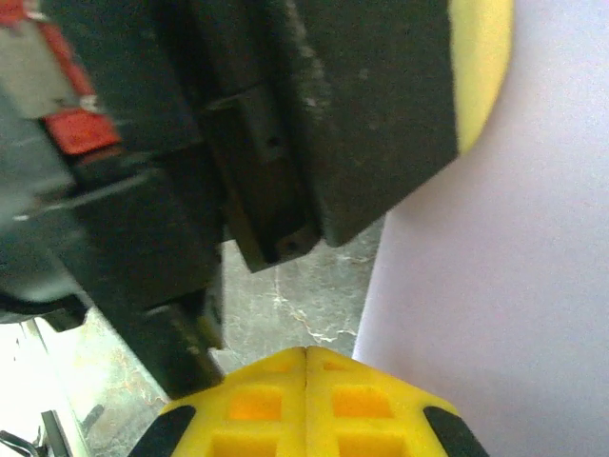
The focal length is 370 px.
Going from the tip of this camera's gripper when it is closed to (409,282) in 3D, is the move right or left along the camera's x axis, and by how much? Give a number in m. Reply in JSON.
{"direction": "right", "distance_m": 0.031}

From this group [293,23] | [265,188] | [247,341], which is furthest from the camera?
[247,341]

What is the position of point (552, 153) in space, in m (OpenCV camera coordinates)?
(0.060, -0.017, 0.090)

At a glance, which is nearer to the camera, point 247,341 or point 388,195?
point 388,195

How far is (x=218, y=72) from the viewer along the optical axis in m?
0.063

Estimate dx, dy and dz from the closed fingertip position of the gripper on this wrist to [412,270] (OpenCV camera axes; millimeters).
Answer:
(32, -21, 21)

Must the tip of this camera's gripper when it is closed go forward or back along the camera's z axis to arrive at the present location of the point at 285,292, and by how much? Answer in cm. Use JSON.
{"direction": "forward", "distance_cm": 5.9}

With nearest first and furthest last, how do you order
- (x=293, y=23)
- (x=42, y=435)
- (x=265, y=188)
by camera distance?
(x=293, y=23) < (x=265, y=188) < (x=42, y=435)

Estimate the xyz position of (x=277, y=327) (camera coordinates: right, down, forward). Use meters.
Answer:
(-0.013, 0.043, 0.155)

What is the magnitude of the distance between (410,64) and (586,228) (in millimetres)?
56

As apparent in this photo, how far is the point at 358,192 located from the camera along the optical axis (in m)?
0.079

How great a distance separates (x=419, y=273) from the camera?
112 millimetres

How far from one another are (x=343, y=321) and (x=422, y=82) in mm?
86

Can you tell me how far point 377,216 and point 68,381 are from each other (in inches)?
15.92

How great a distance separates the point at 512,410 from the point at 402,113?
78mm

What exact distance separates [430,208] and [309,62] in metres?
0.064

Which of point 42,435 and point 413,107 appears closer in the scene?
point 413,107

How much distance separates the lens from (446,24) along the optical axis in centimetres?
6.7

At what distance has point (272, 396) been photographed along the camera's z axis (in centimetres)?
7.1

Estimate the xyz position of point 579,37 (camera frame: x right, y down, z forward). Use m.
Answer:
(0.064, -0.045, 0.088)

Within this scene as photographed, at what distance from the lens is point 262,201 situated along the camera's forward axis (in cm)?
8.2

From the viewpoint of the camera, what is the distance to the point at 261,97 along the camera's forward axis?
6.9 cm

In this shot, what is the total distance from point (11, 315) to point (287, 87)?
7.5cm

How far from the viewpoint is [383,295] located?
120 mm

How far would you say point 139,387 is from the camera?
0.246 meters

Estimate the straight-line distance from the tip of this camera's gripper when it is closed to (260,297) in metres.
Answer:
0.074
